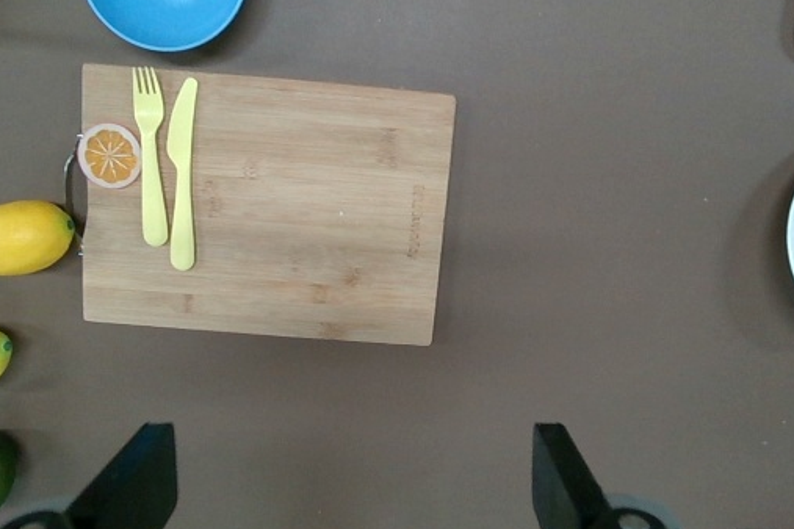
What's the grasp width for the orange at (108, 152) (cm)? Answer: 5.6
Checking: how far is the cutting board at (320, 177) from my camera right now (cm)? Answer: 55.0
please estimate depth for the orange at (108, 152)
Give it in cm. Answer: 53.6
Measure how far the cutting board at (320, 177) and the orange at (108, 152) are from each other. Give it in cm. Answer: 18.8
